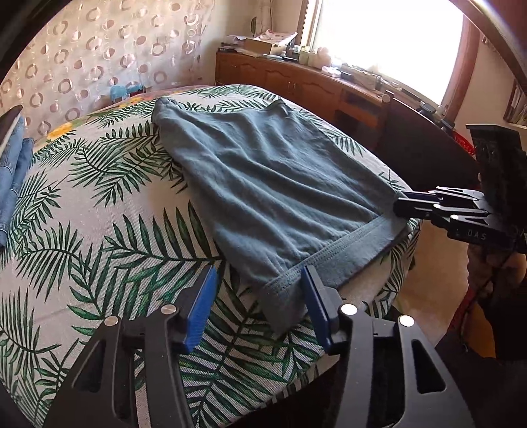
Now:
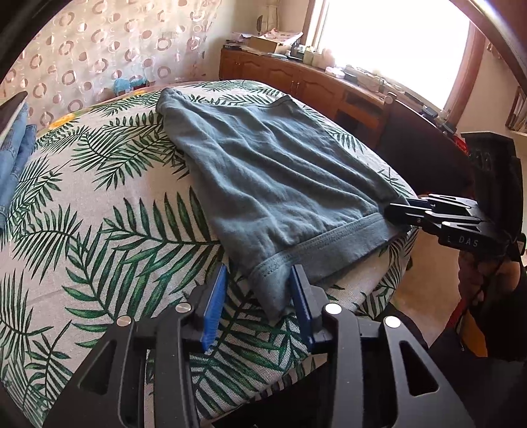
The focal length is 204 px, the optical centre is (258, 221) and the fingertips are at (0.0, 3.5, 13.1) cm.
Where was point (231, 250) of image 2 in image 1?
[238, 266]
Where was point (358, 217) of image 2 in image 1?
[361, 224]
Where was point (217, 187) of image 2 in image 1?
[217, 201]
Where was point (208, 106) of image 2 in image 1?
[203, 114]
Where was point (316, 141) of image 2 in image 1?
[314, 146]
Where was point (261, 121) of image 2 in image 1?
[257, 128]
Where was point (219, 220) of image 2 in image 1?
[221, 235]
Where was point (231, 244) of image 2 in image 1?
[239, 260]
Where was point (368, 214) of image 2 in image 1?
[372, 220]
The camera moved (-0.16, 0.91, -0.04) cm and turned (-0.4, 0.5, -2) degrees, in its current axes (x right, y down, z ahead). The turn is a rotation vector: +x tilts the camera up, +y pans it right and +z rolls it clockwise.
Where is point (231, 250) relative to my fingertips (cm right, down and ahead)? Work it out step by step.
In image 1: (238, 266)
Lens distortion: small
Without the rotation = (238, 266) rotated by (0.4, -0.5, 2) degrees = (235, 264)
Parallax in y = 264 - 250 = 14 px
Pixels from centre = 264 - 221 = 43 px
Depth = (focal length × move down - pixels from centre × move ahead) / parallax = (204 × 0.91 - 43 × (-0.04)) / 14 = (185.64 - (-1.72)) / 14 = 187.36 / 14 = 13.4 cm
Right of the camera = (x - centre x) × depth / focal length = (231 - 258) × 13.4 / 204 = -1.8 cm
Down from the camera = (y - centre y) × depth / focal length = (250 - 221) × 13.4 / 204 = 1.9 cm
From the fingertips = (right, down, depth) - fingertips = (-1.8, 1.9, 13.4) - (0.0, 3.5, 13.1) = (-1.8, -1.6, 0.3) cm
Would closing now pinch that exact spot? maybe
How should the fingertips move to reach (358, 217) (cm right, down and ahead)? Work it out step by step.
In image 1: (361, 224)
Lens distortion: too large to triangulate
Depth ≈ 16.1 cm
Right of the camera ≈ 8.7 cm
Down from the camera ≈ -0.4 cm
From the fingertips = (right, down, depth) - fingertips = (8.7, -0.4, 16.1) - (0.0, 3.5, 13.1) = (8.7, -3.9, 3.0) cm
Would closing now pinch that exact spot? no
